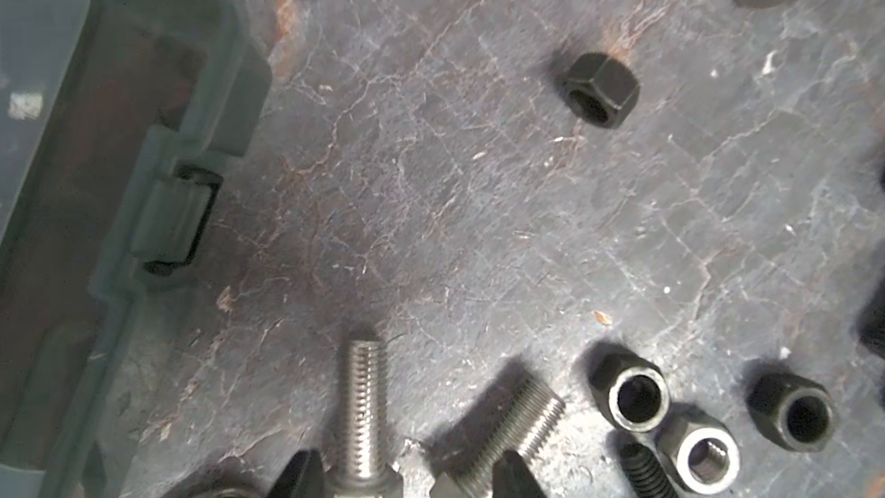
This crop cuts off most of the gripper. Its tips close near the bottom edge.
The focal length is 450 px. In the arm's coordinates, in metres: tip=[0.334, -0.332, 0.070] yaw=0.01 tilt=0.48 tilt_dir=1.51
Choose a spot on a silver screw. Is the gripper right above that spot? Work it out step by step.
Silver screw: at (363, 426)
Spot straight below the gripper: (393, 382)
Gap right in the picture ≈ -0.010 m
Gap up in the picture ≈ -0.009 m
Picture right, in the arm's axes = (cos(yaw), sin(yaw)) = (cos(0.01), sin(0.01)) = (1.000, 0.010)
Picture up, in the arm's axes = (-sin(yaw), cos(yaw)) = (-0.010, 1.000)
Move = gap right × picture right + gap up × picture up = -0.010 × (1.000, 0.010) + (-0.009) × (-0.010, 1.000) = (-0.010, -0.009) m
Goal = tip + move = (0.334, -0.332) + (-0.010, -0.009) = (0.324, -0.341) m
Distance to move = √((-0.010)² + (-0.009)²) = 0.013 m
Lined up (within 0.02 m)? 0.013 < 0.02, so yes
